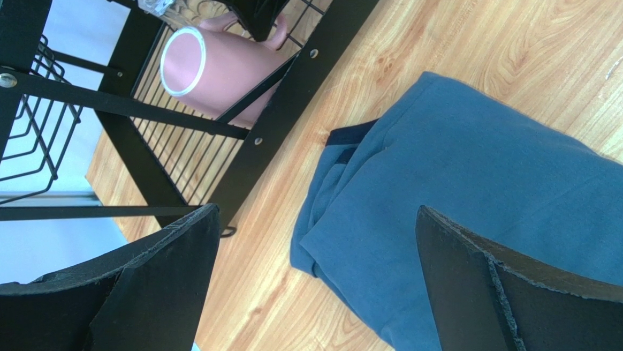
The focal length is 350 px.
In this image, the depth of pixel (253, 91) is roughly 0.303 metres.
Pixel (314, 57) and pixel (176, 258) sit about 0.241 metres from each other.
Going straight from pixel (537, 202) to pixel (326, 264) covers 0.175 metres.
